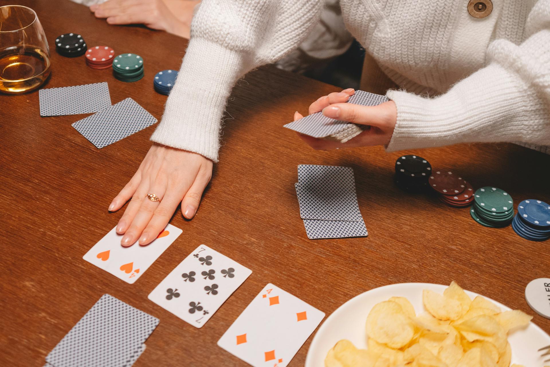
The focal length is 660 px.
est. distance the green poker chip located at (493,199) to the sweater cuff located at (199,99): 32.1 cm
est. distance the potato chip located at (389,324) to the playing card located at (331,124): 19.2 cm
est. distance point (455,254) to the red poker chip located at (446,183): 8.8 cm
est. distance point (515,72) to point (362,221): 20.3 cm
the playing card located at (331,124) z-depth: 62.1 cm
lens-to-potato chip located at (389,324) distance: 54.5 cm
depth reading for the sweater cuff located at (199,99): 69.7 cm
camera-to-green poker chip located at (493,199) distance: 67.5 cm
